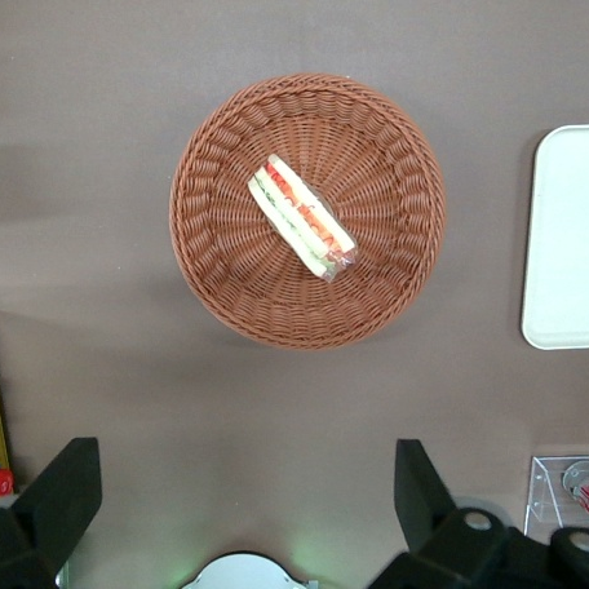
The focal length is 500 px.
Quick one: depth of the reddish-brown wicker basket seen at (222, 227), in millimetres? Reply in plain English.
The range from the camera to the reddish-brown wicker basket seen at (222, 227) is 579 millimetres.
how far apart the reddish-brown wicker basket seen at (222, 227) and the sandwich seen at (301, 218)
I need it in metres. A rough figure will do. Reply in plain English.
Straight-line distance, the reddish-brown wicker basket seen at (222, 227) to the sandwich seen at (301, 218): 0.12 metres.
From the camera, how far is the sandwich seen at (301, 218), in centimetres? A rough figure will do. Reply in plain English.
From where the picture was taken, the sandwich seen at (301, 218) is about 49 centimetres away.
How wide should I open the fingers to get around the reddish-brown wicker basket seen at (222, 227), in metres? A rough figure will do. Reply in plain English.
In reality, the reddish-brown wicker basket seen at (222, 227) is 0.29 metres wide.
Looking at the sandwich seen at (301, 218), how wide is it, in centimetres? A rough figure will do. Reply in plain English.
The sandwich seen at (301, 218) has a width of 5 centimetres.
